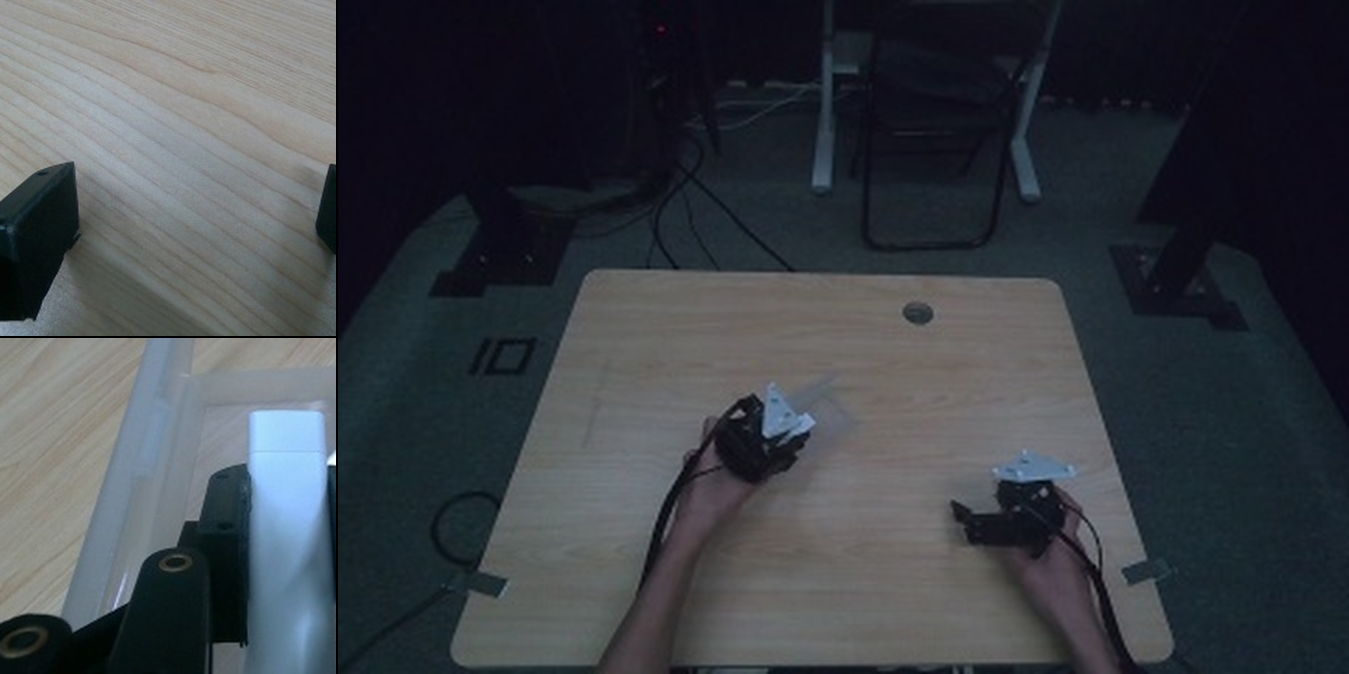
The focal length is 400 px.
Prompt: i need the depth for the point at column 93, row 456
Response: 208 mm.

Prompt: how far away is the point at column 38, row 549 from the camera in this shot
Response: 193 mm.

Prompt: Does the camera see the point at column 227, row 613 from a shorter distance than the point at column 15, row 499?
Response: Yep.

